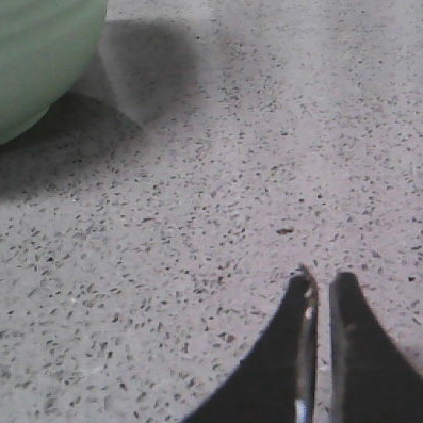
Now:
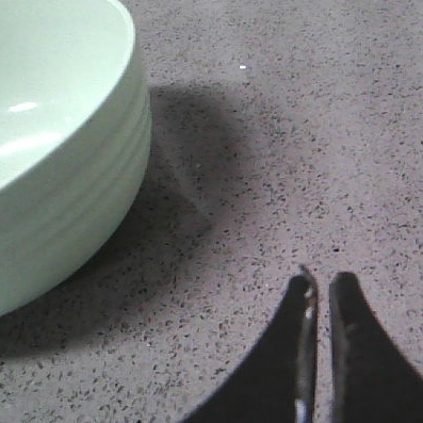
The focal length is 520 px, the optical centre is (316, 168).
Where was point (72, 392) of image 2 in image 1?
out of view
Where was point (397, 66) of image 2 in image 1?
[363, 12]
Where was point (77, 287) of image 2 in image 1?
[7, 157]
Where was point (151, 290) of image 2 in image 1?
[87, 160]
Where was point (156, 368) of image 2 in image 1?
[78, 217]
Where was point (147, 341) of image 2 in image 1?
[73, 198]
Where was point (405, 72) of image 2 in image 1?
[370, 16]
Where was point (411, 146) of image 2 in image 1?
[370, 64]
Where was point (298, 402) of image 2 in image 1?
on the gripper
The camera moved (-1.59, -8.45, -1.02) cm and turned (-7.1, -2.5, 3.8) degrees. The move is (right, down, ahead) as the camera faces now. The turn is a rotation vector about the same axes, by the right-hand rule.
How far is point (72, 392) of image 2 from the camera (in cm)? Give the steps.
Match in image 1: out of view, so can't triangulate
Depth by eye ≈ 21.9 cm
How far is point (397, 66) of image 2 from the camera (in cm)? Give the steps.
Match in image 1: (363, 12)
Lens distortion: small
Without the rotation = (363, 12) rotated by (7.1, 2.5, -3.8) degrees = (376, -66)
Shift in y = -66 - 66 = -132 px
Pixels from centre = -66 - 168 = -234 px
Depth = (focal length × move down - pixels from centre × move ahead) / shift = (520 × (-8.45) - (-234) × (-1.02)) / (-132) = (-4394 - 238.68) / (-132) = -4632.68 / (-132) = 35.1 cm
